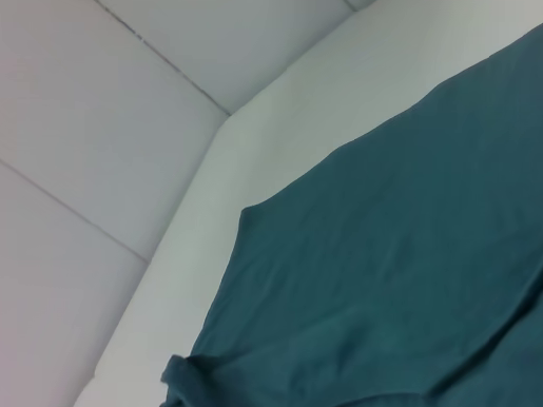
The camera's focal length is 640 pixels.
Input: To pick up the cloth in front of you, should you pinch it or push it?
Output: Pinch
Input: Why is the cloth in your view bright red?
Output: It isn't red; it's dark teal
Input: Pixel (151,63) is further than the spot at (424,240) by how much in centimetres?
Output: 84.6
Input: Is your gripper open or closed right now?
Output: Can't tell, gripper not visible
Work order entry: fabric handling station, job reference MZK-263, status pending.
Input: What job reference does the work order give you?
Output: The job reference is MZK-263.
